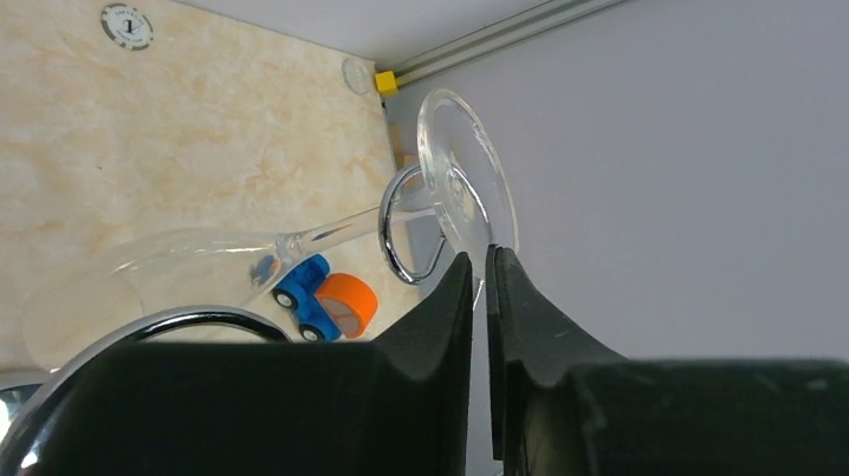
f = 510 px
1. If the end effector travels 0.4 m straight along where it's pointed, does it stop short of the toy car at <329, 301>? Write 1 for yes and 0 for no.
0
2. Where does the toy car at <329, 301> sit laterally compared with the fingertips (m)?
left: 0.154
